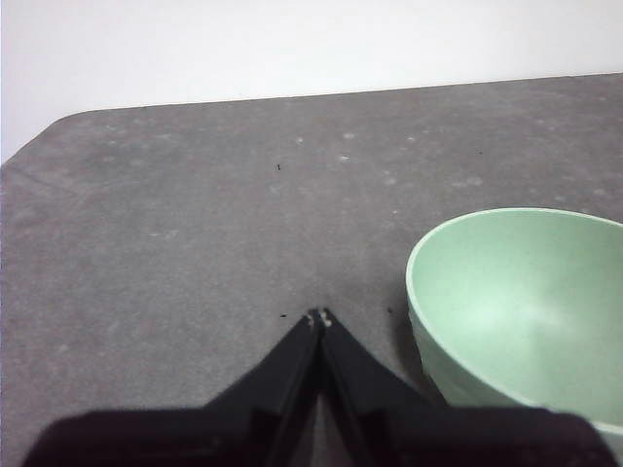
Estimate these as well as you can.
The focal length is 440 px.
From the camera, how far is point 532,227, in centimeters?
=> 26.8
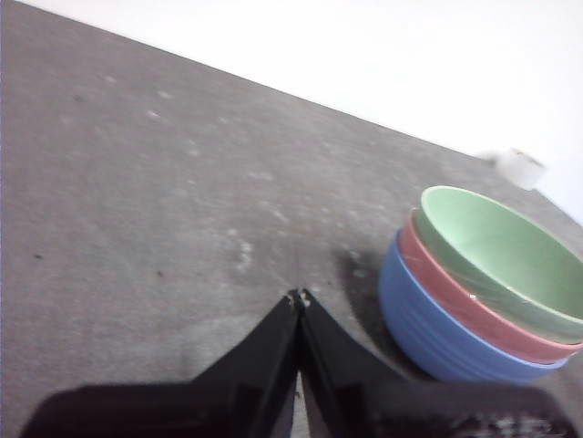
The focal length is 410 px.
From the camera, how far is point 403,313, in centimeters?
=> 28.7
